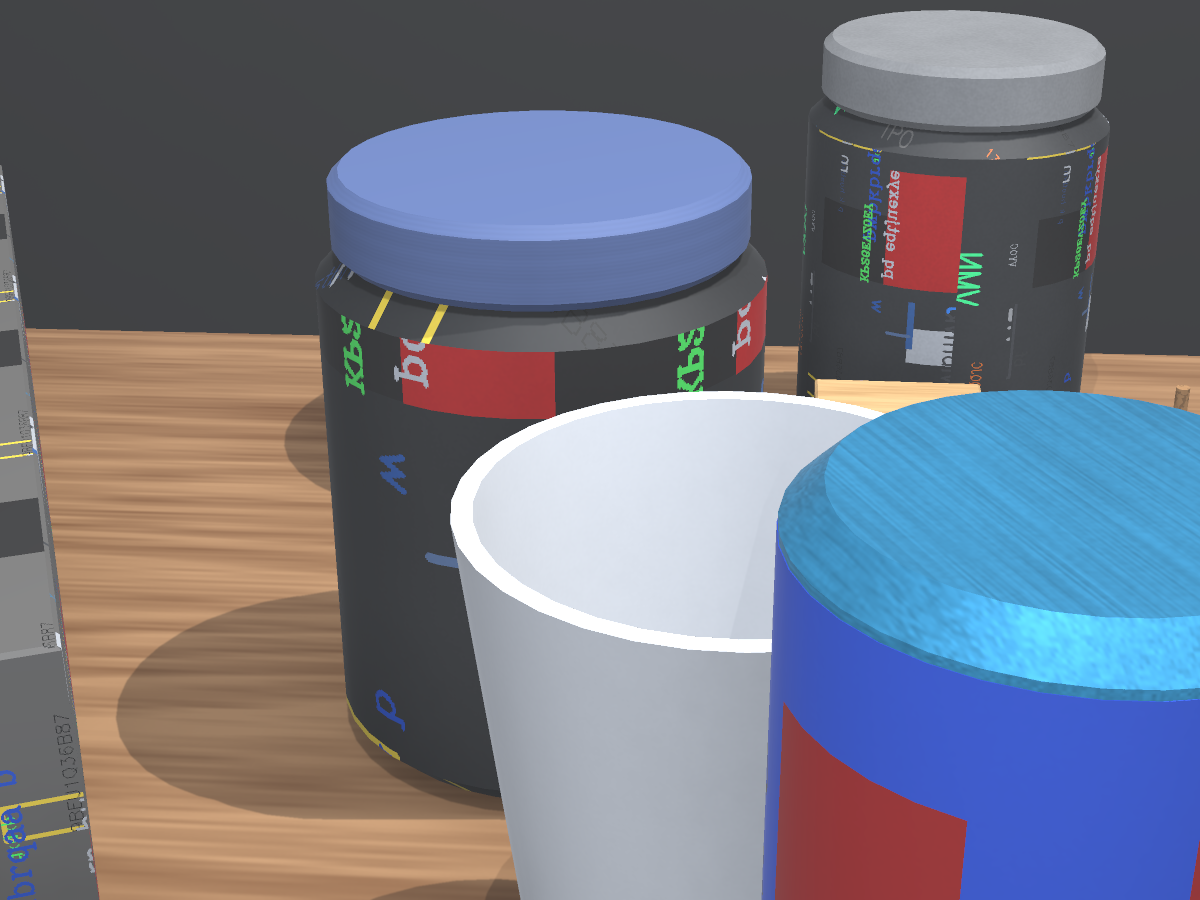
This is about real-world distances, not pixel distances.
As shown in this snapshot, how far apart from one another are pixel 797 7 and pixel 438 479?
0.533 m

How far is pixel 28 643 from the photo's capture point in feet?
0.950

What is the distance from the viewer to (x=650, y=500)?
0.287 meters

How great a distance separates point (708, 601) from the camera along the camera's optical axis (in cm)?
29.4

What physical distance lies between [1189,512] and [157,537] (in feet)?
1.068

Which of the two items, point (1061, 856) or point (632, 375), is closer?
point (1061, 856)

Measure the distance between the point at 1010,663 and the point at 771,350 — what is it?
41.0 cm

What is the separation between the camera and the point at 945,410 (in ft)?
0.588

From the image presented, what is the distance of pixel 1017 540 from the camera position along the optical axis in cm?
15.5

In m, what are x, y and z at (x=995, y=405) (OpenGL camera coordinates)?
(0.039, 0.004, -0.180)

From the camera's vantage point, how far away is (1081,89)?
0.428m

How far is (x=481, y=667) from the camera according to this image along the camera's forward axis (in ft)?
0.815

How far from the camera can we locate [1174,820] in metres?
0.146

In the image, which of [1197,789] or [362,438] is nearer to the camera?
[1197,789]

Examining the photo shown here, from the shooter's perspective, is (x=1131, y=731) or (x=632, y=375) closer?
(x=1131, y=731)

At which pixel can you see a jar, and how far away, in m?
(952,202), 0.427 m

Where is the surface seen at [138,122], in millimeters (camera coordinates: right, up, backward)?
(-211, 150, -842)

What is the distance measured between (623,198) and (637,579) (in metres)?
0.066
